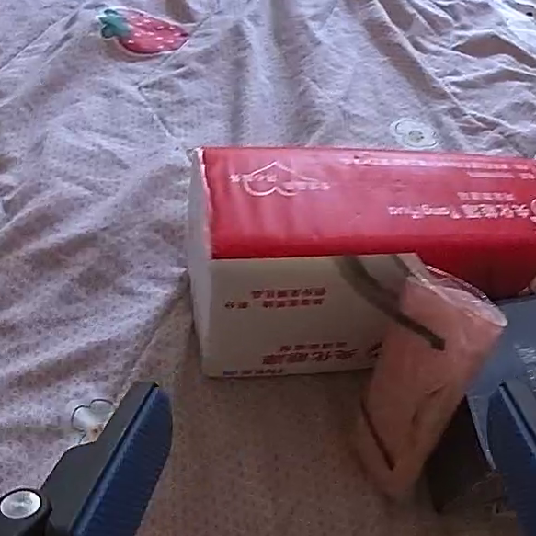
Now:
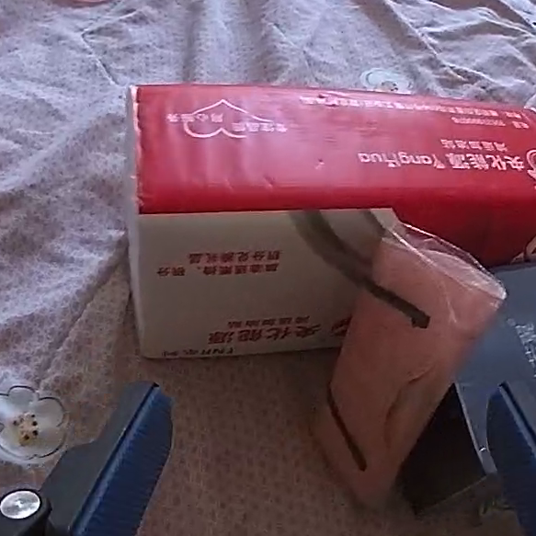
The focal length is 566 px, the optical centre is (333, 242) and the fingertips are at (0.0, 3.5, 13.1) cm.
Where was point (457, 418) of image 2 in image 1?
[468, 425]
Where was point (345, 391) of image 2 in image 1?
[377, 403]
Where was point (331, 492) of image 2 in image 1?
[364, 489]
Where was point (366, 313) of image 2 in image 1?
[394, 339]
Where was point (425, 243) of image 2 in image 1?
[442, 281]
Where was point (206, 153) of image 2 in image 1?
[264, 209]
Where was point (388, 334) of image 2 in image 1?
[411, 356]
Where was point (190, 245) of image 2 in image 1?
[252, 283]
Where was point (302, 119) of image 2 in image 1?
[341, 178]
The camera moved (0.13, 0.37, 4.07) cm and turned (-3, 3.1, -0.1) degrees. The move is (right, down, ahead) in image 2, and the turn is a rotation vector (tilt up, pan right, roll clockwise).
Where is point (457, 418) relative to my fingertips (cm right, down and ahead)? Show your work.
In image 1: (468, 425)
Lens distortion: too large to triangulate
Estimated depth ~ 16.7 cm
Right of the camera ~ 3.9 cm
Down from the camera ~ 5.5 cm
Offset = (right, down, depth) - fingertips = (3.9, 5.5, 16.7) - (0.0, 3.5, 13.1) = (3.9, 2.0, 3.6) cm
Would the fingertips close on that exact spot? no
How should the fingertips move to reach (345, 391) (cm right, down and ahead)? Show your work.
In image 1: (377, 403)
Lens distortion: too large to triangulate
Estimated depth ~ 18.7 cm
Right of the camera = (x - centre x) * depth / focal length = (345 - 333) * 18.7 / 566 = 0.4 cm
Down from the camera = (y - centre y) * depth / focal length = (391 - 242) * 18.7 / 566 = 4.9 cm
Offset = (right, down, depth) - fingertips = (0.4, 4.9, 18.7) - (0.0, 3.5, 13.1) = (0.4, 1.4, 5.6) cm
Would the fingertips close on that exact spot? no
